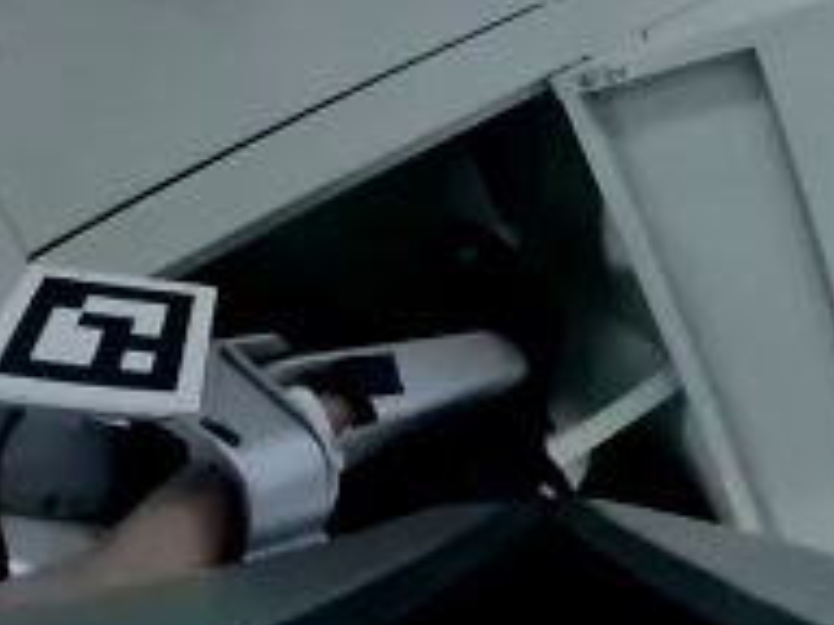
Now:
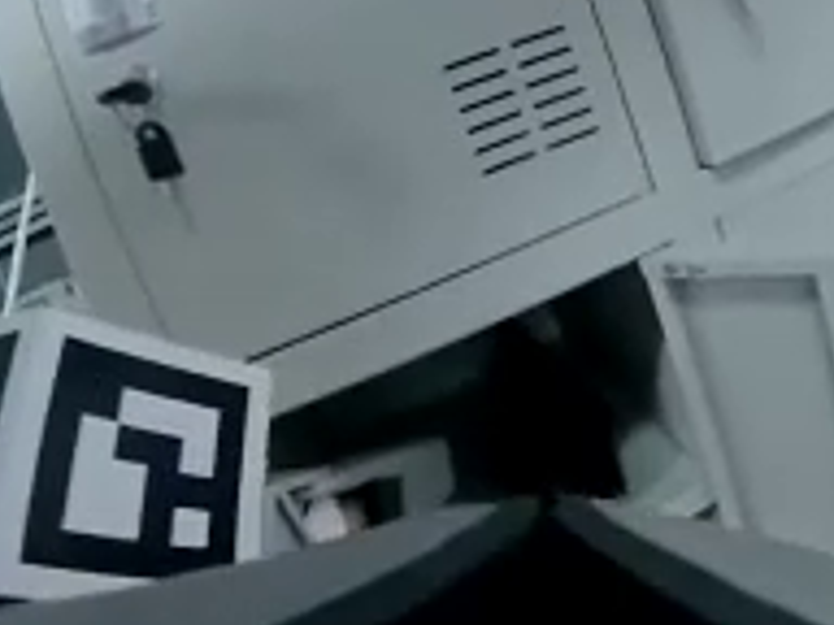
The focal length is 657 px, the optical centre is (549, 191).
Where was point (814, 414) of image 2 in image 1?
[778, 242]
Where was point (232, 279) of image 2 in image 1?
[67, 125]
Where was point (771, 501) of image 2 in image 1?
[736, 356]
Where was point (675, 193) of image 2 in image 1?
out of view
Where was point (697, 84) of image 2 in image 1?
out of view
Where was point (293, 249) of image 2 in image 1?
[133, 82]
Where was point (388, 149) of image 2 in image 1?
out of view
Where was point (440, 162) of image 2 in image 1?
out of view
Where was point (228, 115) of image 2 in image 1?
out of view
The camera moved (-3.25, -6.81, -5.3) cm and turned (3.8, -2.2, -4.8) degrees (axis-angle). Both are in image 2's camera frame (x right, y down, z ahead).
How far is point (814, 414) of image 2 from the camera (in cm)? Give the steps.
In image 1: (778, 242)
Lens distortion: too large to triangulate
Estimated depth: about 32.1 cm
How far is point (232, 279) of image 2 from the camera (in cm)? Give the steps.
In image 1: (67, 125)
Lens distortion: too large to triangulate
Estimated depth: about 29.0 cm
